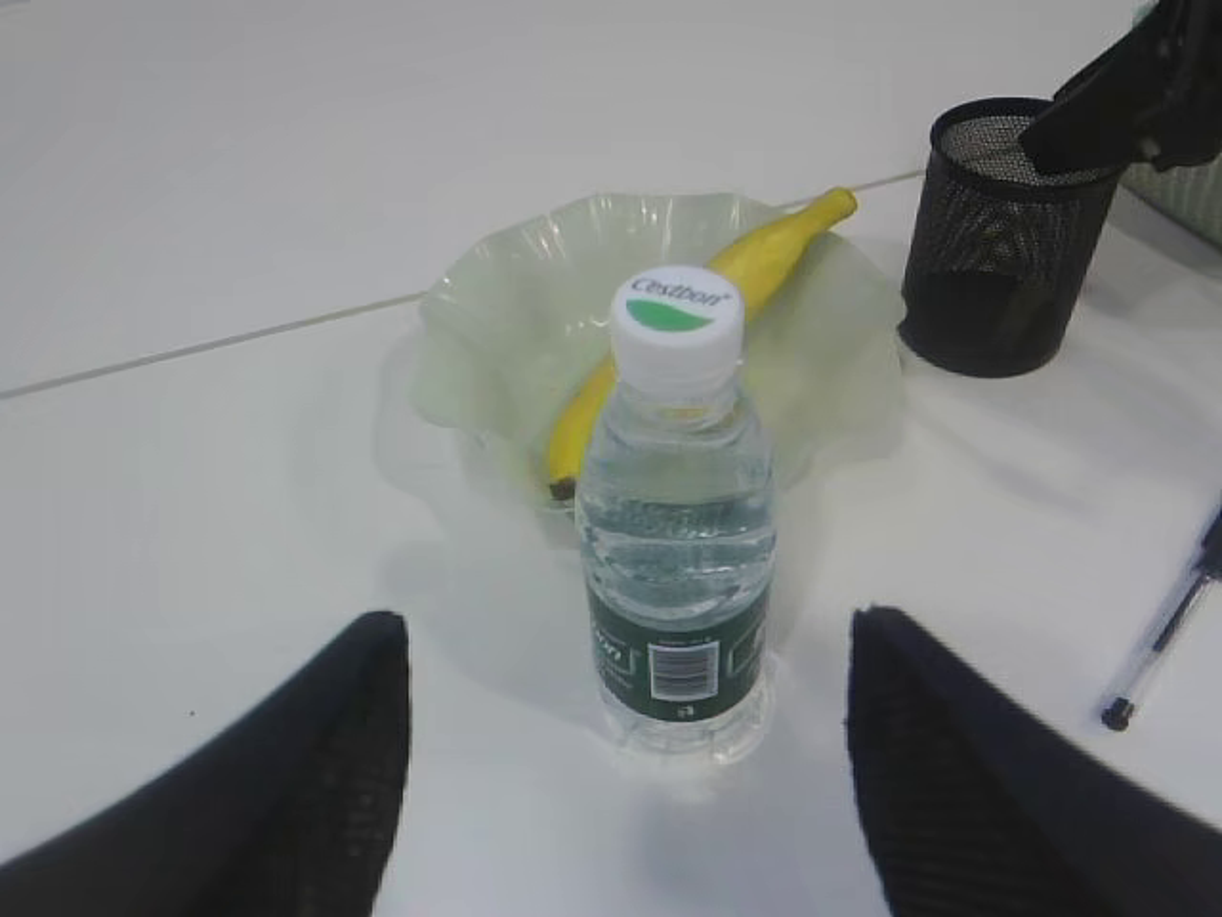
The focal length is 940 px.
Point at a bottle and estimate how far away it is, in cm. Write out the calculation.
Position in the image: (676, 533)
Edge pixels: (575, 513), (772, 513)
Size in the image = 772 − 575 = 197 px
Actual size ≈ 5.5 cm
Depth = focal length × actual size / size in the image = 940 × 5.5 / 197 = 26.2 cm
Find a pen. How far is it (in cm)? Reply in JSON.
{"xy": [1207, 572], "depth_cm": 36.5}
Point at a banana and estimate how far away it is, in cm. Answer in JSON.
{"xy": [757, 262], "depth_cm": 44.0}
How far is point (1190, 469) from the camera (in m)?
0.408
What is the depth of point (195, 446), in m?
0.449
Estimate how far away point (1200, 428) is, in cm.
42.4
